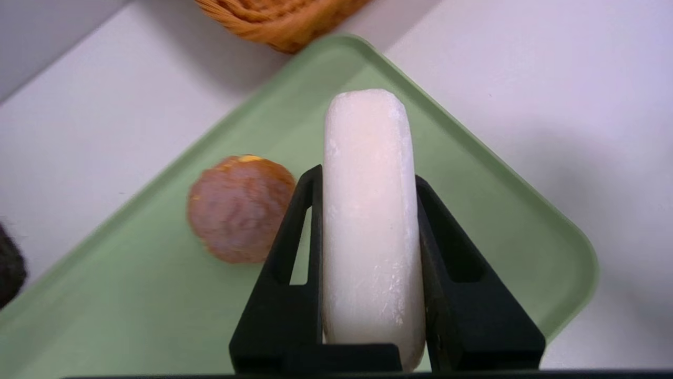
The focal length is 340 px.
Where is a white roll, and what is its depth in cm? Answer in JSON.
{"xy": [372, 279], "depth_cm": 8.8}
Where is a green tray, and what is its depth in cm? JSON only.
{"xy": [132, 311], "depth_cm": 24.8}
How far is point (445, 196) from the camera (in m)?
0.245
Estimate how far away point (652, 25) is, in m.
0.261
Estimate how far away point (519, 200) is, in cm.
24.0
